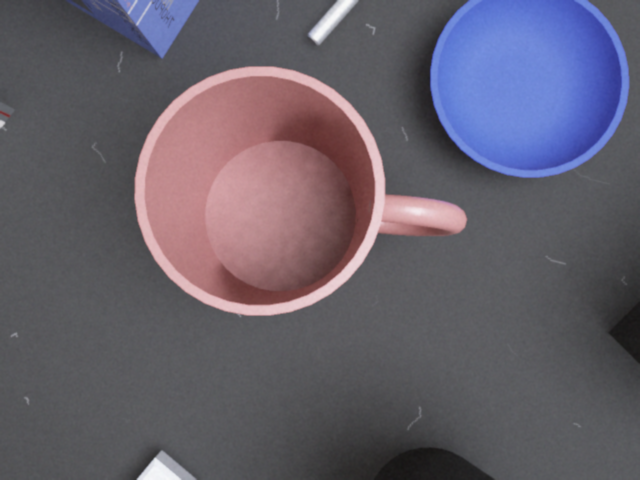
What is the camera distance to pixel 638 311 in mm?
269

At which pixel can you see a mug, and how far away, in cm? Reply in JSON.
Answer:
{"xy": [269, 192], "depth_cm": 27.5}

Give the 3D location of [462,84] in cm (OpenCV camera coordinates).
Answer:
(7.0, -7.7, 27.6)

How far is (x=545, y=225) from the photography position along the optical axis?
10.96 inches

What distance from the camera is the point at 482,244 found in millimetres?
278

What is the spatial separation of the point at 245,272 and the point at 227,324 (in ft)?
0.091

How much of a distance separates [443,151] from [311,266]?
3.45 inches

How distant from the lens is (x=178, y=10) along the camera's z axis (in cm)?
26.9

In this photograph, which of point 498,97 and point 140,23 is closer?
point 140,23

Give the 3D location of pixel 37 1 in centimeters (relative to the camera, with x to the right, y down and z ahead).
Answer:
(-14.3, -12.1, 28.3)

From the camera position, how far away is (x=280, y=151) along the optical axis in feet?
0.904

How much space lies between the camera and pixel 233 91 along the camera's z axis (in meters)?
0.192

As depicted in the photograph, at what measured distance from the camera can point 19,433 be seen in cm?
27.4

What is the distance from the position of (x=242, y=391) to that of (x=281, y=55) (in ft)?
0.553

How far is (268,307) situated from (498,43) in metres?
0.188

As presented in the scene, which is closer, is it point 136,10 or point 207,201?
point 136,10

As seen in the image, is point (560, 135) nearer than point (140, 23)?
No

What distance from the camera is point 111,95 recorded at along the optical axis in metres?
0.281
